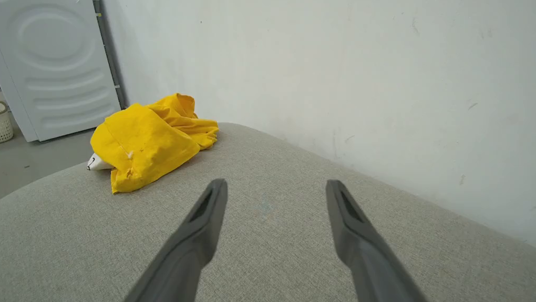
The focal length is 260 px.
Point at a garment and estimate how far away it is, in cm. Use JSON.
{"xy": [147, 141], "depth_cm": 38.4}
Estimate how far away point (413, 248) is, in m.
0.283
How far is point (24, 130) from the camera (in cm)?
129.8
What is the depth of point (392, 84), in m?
0.474
